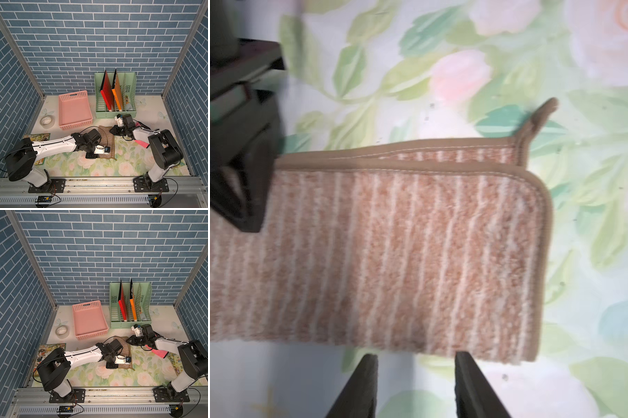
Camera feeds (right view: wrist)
**how far is the hand from the dishcloth at pixel x=379, y=253 at the finger tips
Measure in mm.**
74

